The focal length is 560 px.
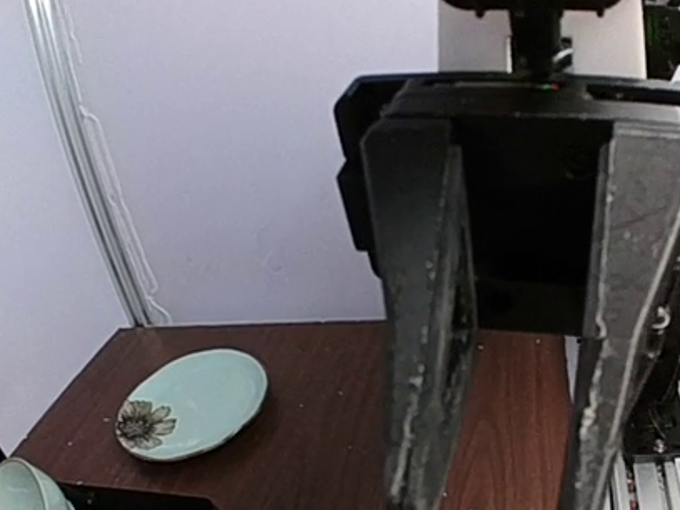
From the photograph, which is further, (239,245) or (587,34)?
(239,245)

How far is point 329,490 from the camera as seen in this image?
496mm

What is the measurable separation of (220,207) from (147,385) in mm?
278

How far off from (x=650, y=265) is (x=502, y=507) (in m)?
0.418

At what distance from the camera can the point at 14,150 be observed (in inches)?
28.19

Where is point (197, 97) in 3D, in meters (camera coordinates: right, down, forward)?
(-0.200, -0.219, 0.748)

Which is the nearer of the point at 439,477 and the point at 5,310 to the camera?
the point at 439,477

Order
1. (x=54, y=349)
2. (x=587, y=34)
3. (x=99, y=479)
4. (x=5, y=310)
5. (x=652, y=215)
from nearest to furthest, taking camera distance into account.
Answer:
1. (x=652, y=215)
2. (x=587, y=34)
3. (x=99, y=479)
4. (x=5, y=310)
5. (x=54, y=349)

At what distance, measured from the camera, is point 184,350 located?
0.790 meters

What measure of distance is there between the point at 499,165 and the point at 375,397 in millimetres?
520

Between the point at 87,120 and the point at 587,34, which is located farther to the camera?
the point at 87,120

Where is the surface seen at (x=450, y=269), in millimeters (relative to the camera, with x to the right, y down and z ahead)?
(20, 2, 100)

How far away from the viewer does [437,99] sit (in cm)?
12.5

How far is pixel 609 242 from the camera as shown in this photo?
9.0cm

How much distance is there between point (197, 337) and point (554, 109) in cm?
76.6

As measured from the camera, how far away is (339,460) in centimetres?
53.0

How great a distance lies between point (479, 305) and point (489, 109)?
5.6 centimetres

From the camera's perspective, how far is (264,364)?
718 mm

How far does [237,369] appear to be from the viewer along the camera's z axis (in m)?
0.686

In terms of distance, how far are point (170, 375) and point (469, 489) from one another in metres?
0.420

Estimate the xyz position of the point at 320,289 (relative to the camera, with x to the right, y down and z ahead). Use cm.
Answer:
(-2.8, 5.1, 83.4)

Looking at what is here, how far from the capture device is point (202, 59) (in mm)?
721

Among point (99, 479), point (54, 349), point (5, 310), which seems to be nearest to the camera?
point (99, 479)
